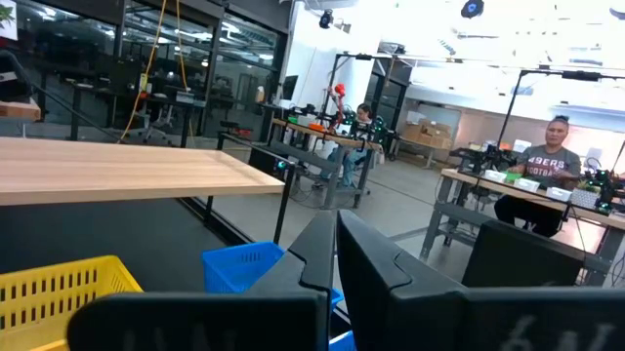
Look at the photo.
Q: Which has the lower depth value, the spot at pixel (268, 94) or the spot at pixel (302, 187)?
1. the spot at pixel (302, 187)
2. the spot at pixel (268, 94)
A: 1
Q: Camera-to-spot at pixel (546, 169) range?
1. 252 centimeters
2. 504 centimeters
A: 1
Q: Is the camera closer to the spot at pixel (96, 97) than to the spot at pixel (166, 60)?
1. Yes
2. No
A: 1
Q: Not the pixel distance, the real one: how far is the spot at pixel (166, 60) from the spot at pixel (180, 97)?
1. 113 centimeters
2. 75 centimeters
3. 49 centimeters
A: 2
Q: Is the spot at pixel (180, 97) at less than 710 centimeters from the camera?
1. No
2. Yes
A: 2
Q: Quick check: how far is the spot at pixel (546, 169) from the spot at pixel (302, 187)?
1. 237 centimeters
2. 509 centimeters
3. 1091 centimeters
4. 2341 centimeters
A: 1
